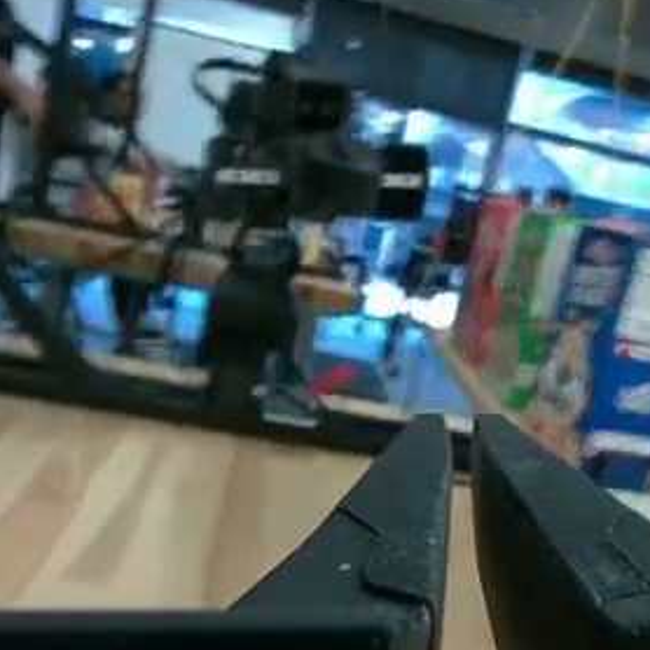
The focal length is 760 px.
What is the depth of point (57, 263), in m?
1.738
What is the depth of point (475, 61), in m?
4.580
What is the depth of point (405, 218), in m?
0.629
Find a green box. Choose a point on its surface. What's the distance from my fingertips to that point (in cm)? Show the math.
Where the fingertips would meet: pixel (473, 452), depth ≈ 10.9 cm
Green box: pixel (538, 249), depth ≈ 47.5 cm
Forward = object depth − fingertip depth = 47.5 − 10.9 = 36.6 cm
Right of the fingertips ≈ 7.6 cm
Down from the fingertips ≈ -6.5 cm
Total distance = √(forward² + right² + down²) = √(36.6² + 7.6² + (-6.5)²) = 37.9 cm
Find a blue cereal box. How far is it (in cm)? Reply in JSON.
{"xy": [637, 279], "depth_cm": 34.2}
